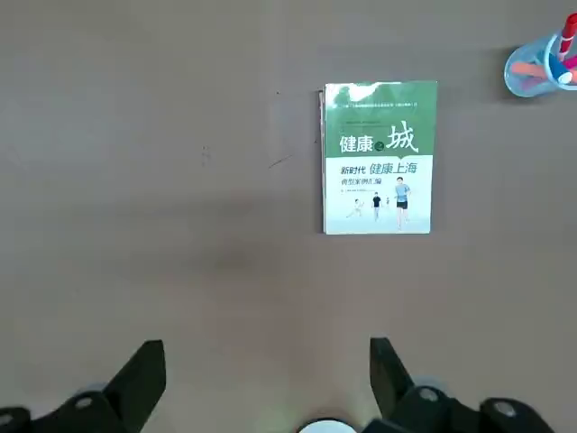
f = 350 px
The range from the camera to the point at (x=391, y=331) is 66 cm.
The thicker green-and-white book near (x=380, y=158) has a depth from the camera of 56 cm.
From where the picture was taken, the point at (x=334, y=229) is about 59 cm away.
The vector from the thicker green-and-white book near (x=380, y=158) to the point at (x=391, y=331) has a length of 33 cm.
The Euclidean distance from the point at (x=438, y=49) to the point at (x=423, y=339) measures 52 cm.
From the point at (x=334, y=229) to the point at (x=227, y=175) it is 21 cm.
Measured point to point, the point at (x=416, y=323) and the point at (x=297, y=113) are 45 cm apart.
